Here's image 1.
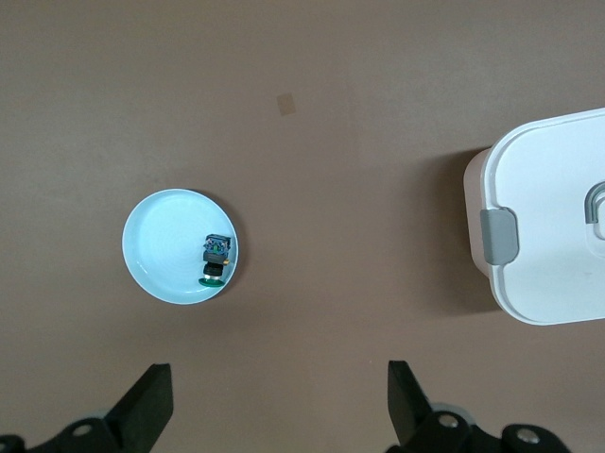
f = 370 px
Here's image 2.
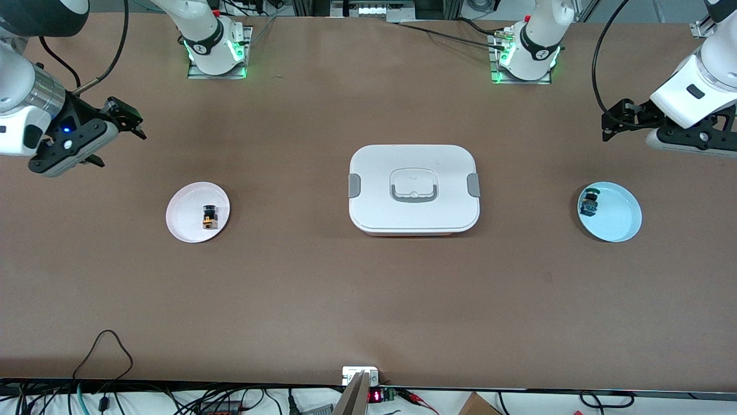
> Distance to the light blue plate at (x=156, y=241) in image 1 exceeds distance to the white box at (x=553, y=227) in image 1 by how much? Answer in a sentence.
Along the viewing axis, the light blue plate at (x=156, y=241) in image 1 lies beyond the white box at (x=553, y=227) in image 1 by 183 millimetres.
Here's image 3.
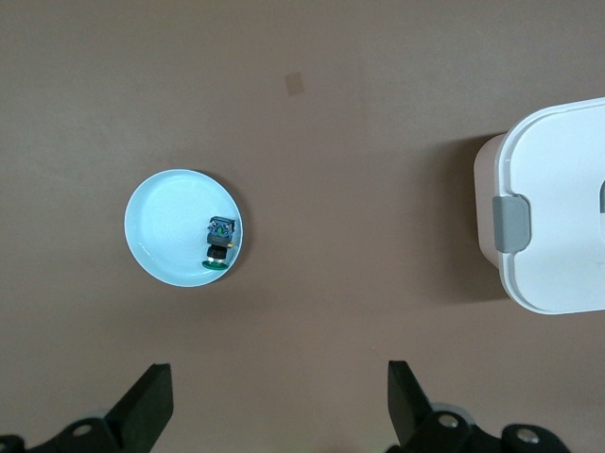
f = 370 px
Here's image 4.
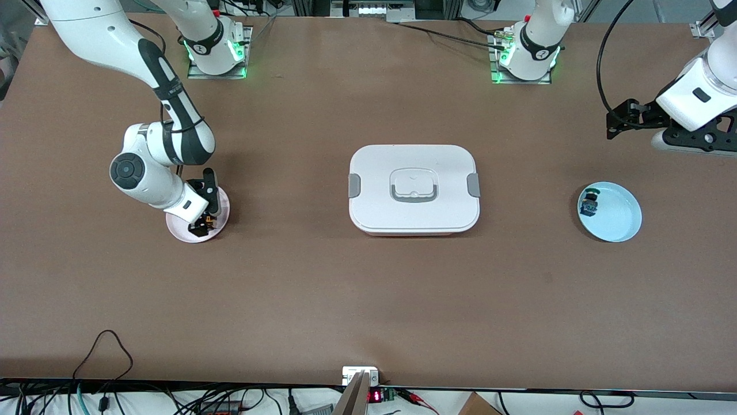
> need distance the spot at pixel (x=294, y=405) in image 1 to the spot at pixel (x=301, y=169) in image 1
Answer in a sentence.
The distance from the spot at pixel (x=294, y=405) in image 1 to the spot at pixel (x=301, y=169) in image 1 is 397 millimetres.
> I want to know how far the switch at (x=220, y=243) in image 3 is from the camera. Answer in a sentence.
The z-distance from the camera to the switch at (x=220, y=243) in image 3 is 551 millimetres.
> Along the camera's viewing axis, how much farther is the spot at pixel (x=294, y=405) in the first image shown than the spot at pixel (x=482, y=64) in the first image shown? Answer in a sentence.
The difference in camera distance, the spot at pixel (x=294, y=405) in the first image shown minus the spot at pixel (x=482, y=64) in the first image shown, is 99 millimetres.
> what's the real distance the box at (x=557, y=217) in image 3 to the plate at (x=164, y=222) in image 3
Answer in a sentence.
As the crow flies, the box at (x=557, y=217) in image 3 to the plate at (x=164, y=222) in image 3 is 530 millimetres.
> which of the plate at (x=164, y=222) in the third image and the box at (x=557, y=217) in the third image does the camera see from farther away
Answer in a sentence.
For the plate at (x=164, y=222) in the third image versus the box at (x=557, y=217) in the third image, the deeper object is the plate.
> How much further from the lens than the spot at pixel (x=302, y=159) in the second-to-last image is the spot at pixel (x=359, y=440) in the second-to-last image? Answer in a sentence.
The spot at pixel (x=359, y=440) in the second-to-last image sits deeper in the scene than the spot at pixel (x=302, y=159) in the second-to-last image, by 88 millimetres.
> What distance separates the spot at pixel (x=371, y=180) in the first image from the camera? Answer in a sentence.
The spot at pixel (x=371, y=180) in the first image is at a depth of 557 millimetres.
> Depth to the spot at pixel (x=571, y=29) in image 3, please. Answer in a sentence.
The camera sees the spot at pixel (x=571, y=29) in image 3 at a depth of 499 millimetres.
